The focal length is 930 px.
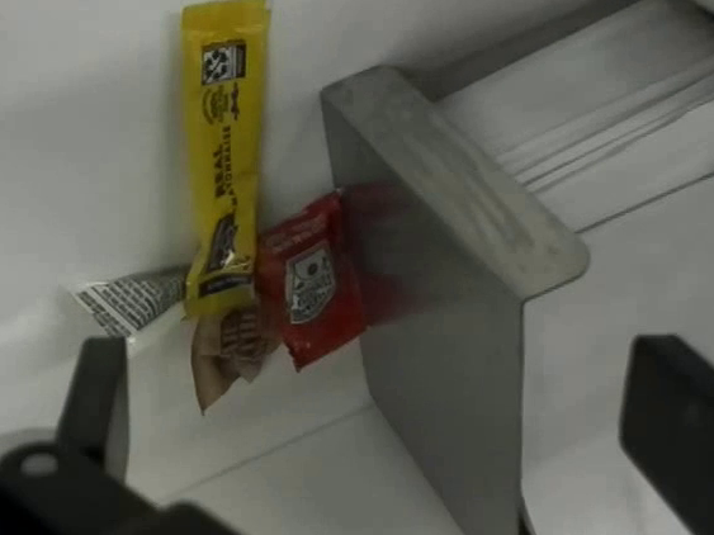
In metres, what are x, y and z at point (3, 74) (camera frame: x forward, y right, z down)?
(0.242, -0.096, -0.053)

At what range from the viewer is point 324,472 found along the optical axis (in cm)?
40.1

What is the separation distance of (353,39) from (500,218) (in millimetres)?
80

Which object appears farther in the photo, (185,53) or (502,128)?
(502,128)

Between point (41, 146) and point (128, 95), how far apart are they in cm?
3.0

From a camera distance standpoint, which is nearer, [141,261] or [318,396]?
[141,261]

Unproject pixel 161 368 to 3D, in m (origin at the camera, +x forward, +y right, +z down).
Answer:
(0.337, -0.072, 0.037)

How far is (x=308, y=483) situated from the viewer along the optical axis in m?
0.397

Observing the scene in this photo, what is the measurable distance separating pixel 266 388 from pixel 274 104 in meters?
0.128

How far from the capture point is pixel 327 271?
0.341m

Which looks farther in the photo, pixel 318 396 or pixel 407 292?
pixel 318 396

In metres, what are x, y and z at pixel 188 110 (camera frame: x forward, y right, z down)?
(0.273, -0.050, -0.047)

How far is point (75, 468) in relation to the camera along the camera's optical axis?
11.2cm

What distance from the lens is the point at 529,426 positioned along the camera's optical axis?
0.284 meters

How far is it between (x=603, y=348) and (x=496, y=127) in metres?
0.075

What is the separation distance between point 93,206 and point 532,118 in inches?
5.50

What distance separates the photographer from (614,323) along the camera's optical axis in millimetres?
276

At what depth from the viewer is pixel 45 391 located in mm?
318

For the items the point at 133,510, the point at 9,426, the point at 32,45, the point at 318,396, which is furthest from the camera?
the point at 318,396

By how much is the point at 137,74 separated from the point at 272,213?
81mm

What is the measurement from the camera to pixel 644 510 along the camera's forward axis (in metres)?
0.342

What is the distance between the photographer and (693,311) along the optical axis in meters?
0.293

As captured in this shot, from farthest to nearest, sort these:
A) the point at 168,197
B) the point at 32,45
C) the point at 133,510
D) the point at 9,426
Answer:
the point at 9,426 > the point at 168,197 > the point at 32,45 > the point at 133,510
